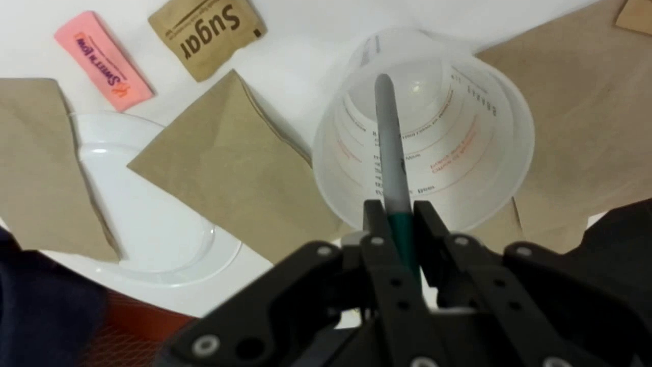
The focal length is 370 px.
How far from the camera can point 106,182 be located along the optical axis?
303 mm

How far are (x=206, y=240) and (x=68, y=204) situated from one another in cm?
11.5

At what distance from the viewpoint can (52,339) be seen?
2.247 feet

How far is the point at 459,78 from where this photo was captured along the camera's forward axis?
8.19 inches

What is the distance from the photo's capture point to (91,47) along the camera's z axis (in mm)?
248

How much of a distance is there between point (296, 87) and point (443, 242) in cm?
16.9

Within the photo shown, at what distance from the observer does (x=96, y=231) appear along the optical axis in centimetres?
32.2

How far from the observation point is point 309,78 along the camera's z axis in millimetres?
255

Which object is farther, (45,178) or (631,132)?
(45,178)

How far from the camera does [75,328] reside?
0.731m

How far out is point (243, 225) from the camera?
32.7cm

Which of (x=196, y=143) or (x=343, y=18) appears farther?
(x=196, y=143)

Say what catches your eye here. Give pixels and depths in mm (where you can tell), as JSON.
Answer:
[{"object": "green pen", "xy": [395, 153], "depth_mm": 175}, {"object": "clear cup", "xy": [473, 168]}]

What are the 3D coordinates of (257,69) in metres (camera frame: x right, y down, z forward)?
(-0.048, -0.078, 0.253)

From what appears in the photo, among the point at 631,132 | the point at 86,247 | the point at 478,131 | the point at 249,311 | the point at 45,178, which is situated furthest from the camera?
the point at 86,247

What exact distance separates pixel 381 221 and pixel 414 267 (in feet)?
0.070

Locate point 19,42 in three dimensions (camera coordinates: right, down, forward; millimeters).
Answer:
(-206, -95, 250)

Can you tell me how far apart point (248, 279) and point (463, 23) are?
29.2 cm
